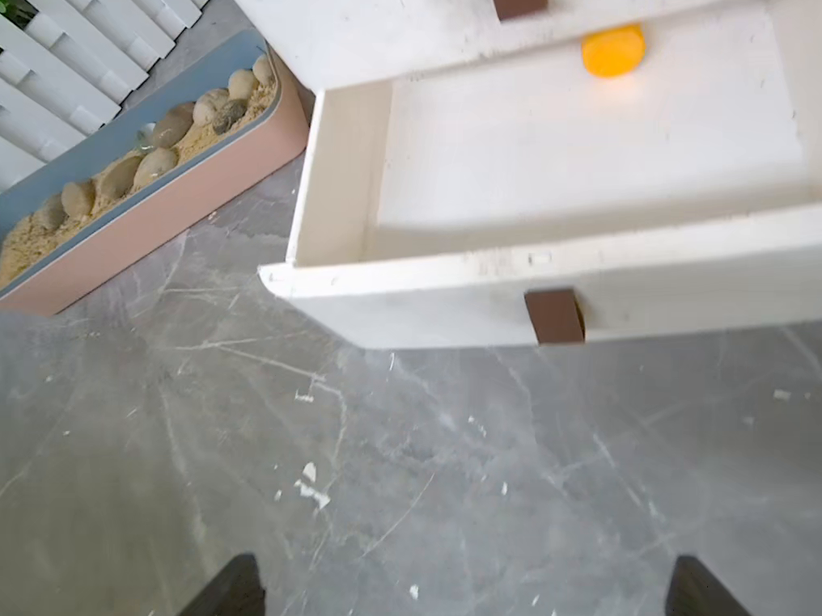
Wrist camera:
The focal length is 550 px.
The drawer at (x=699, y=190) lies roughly nine inches from the fingertips.
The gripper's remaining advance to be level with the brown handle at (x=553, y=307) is five inches.
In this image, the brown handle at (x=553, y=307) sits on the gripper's right.
